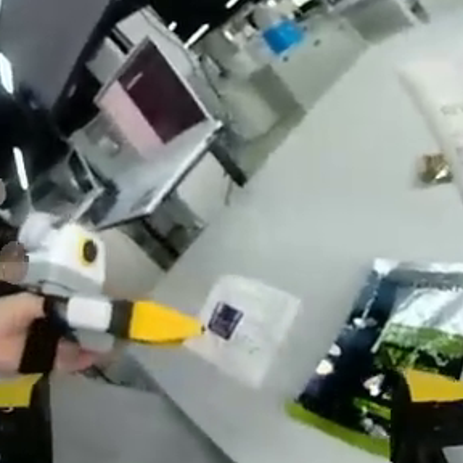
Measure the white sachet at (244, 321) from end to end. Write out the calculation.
Physical span ≈ 6.6 cm
Edge pixels: (220, 370), (264, 283)
Span in the image = √((264 - 220)² + (370 - 283)²) = 97 px
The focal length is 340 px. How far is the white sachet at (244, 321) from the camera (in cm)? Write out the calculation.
Depth = focal length · physical span / span in the image = 340 · 6.6 / 97 = 23.1 cm
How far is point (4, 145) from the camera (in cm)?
316.2
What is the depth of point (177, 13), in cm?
415.6
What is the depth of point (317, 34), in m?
2.346
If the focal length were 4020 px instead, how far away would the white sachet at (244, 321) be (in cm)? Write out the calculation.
Depth = focal length · physical span / span in the image = 4020 · 6.6 / 97 = 273.5 cm
